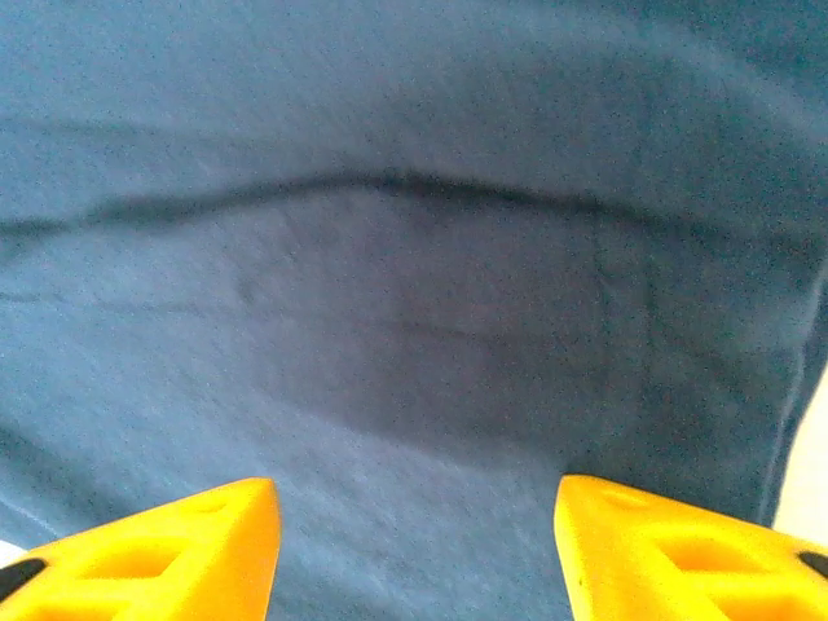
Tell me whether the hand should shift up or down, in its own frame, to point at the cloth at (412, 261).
The gripper should go up.
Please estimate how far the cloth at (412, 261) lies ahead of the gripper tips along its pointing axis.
0.022 m ahead.
